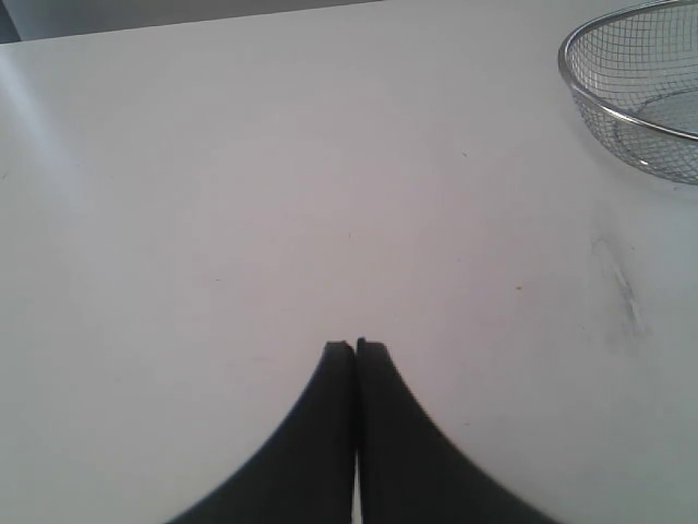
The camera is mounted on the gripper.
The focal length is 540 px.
[request] Find: distance between gripper tips and the basket located at [638, 121].
[reply] 27.2 cm
